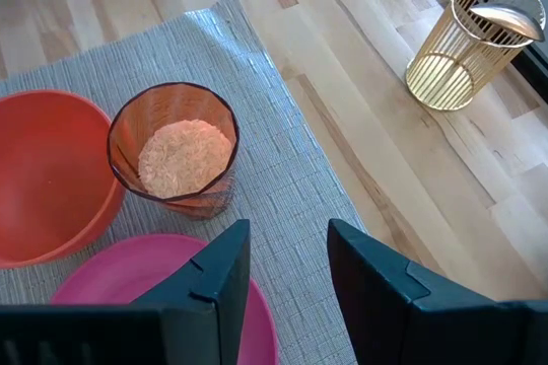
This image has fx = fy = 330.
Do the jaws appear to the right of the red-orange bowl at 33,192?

yes

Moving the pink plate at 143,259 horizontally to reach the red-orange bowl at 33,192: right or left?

left

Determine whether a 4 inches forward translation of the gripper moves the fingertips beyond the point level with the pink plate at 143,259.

no

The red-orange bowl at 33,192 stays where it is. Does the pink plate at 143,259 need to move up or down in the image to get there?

up

